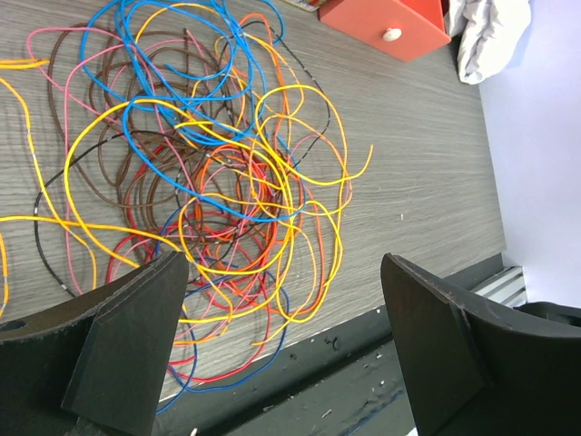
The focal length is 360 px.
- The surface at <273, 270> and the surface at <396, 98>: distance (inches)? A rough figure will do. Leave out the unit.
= 12
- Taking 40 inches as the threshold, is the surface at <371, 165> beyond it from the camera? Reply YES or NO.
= NO
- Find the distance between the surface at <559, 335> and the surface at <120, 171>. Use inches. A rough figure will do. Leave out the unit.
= 10
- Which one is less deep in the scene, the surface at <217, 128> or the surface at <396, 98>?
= surface at <217, 128>
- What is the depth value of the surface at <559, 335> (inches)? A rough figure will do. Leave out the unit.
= 2
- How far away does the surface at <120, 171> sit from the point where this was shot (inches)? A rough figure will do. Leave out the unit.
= 9
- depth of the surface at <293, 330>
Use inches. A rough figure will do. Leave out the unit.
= 12
